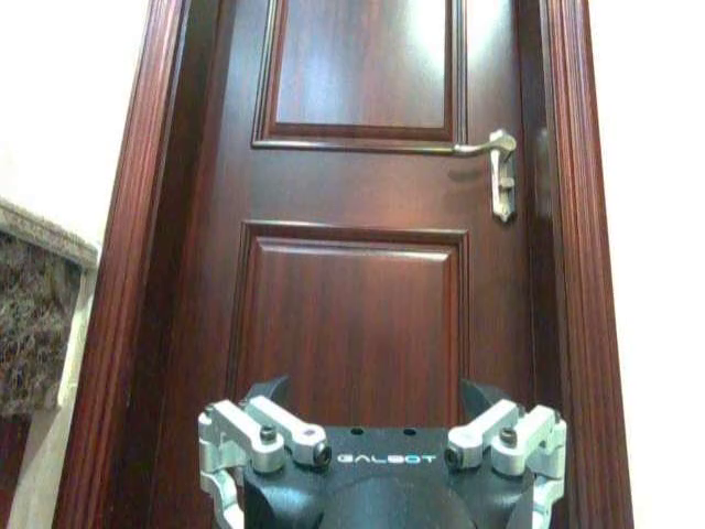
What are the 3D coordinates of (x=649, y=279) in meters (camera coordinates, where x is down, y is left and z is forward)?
(0.013, -0.469, 0.569)

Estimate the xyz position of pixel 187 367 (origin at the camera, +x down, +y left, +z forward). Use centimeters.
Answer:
(14.0, 32.2, 67.1)

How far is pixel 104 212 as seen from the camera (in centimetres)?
63.0

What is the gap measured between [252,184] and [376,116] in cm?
28.0

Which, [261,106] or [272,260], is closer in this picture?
[272,260]

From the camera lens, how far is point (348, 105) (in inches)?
30.04

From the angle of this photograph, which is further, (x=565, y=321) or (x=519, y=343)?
(x=519, y=343)

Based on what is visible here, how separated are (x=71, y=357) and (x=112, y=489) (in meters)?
0.174

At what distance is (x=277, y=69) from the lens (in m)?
0.787

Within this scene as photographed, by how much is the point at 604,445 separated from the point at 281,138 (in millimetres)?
696

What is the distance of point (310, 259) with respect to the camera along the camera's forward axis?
0.704 metres

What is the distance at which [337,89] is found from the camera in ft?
2.534

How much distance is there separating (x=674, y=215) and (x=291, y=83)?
0.738 metres

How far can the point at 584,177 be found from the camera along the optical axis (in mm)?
592

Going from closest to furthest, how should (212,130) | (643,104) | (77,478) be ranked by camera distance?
(77,478)
(643,104)
(212,130)

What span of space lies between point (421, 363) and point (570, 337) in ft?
0.804

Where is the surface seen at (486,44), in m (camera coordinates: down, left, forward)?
(-0.371, -0.284, 0.783)

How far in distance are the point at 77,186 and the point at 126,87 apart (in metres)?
0.177

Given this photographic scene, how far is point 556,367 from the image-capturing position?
580mm

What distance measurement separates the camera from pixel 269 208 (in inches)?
28.45

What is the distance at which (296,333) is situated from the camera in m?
0.680

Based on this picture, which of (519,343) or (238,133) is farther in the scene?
(238,133)

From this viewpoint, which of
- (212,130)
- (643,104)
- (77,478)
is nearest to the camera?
(77,478)
